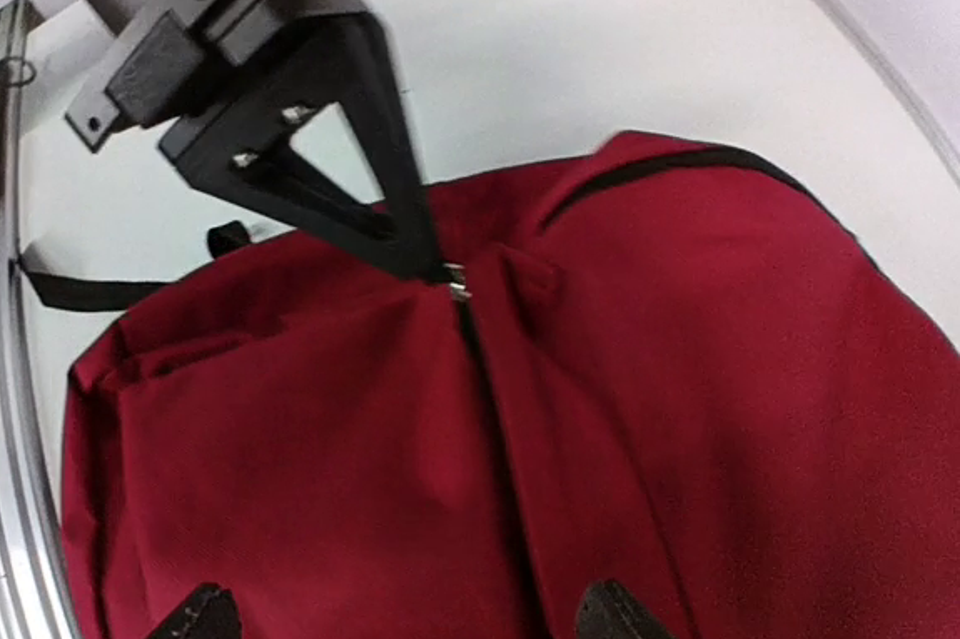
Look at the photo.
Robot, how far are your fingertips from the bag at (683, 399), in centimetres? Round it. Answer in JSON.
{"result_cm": 16}
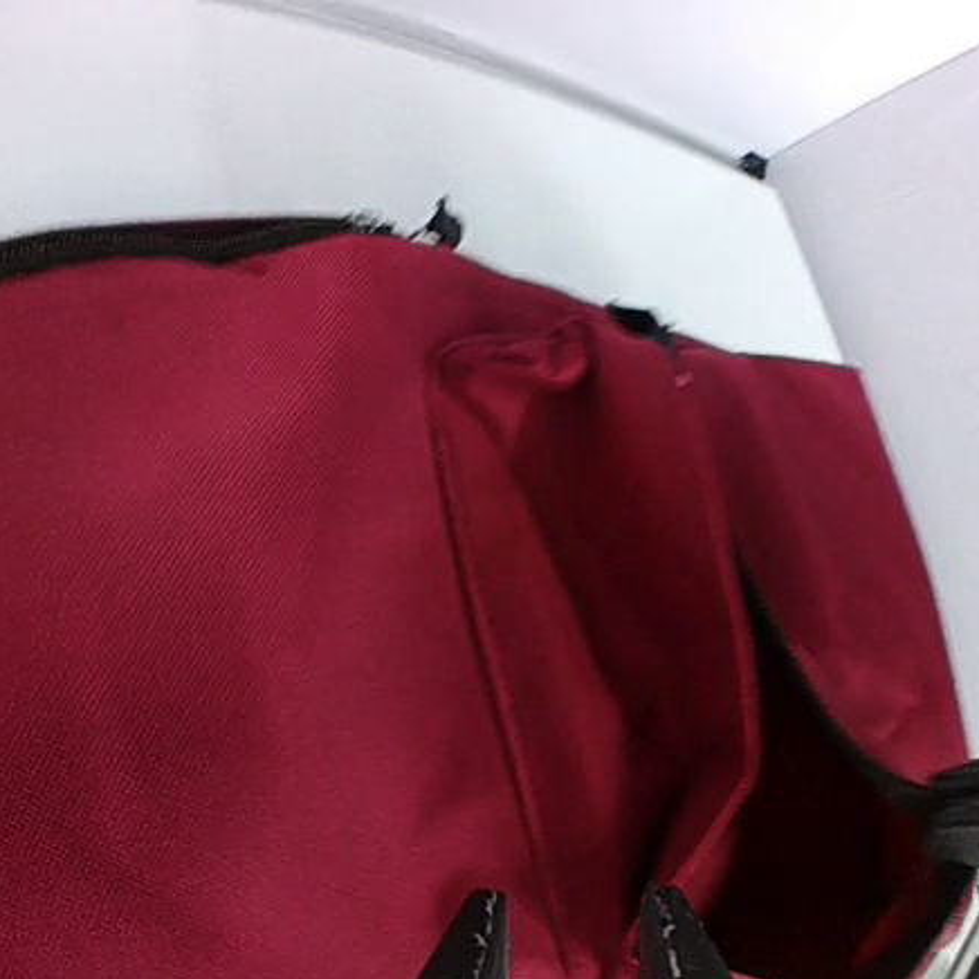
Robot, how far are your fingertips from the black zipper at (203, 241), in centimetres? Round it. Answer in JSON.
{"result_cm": 15}
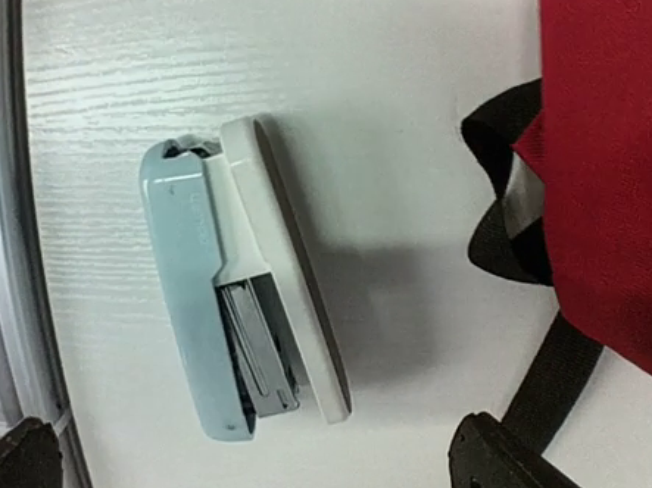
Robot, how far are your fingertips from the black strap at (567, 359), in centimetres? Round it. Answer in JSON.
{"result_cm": 13}
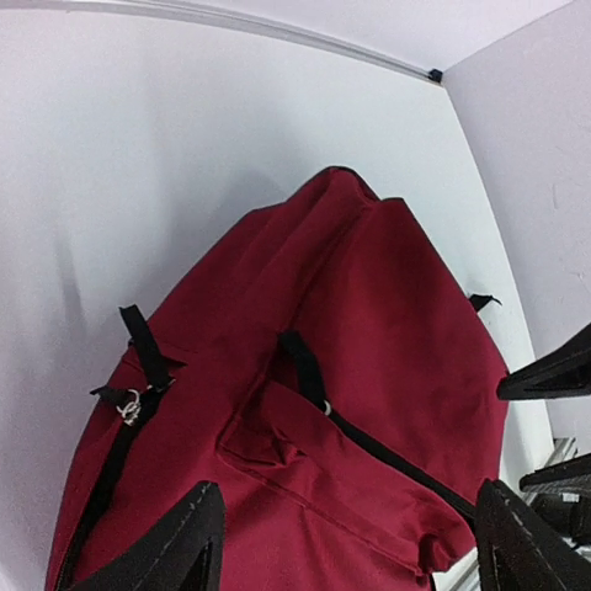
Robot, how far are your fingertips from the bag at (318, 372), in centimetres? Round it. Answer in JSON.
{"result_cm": 10}
